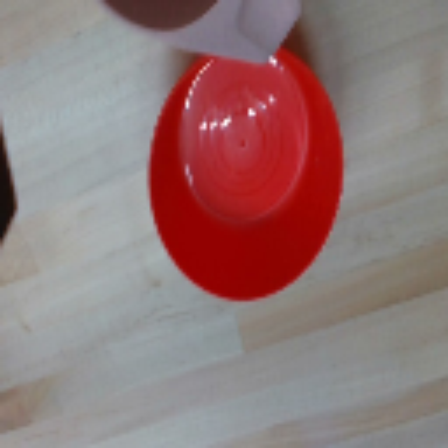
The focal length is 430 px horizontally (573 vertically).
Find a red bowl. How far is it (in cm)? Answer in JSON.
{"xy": [246, 166], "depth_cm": 29.2}
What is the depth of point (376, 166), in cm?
28.9
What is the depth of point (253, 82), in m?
0.272
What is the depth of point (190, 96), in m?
0.275
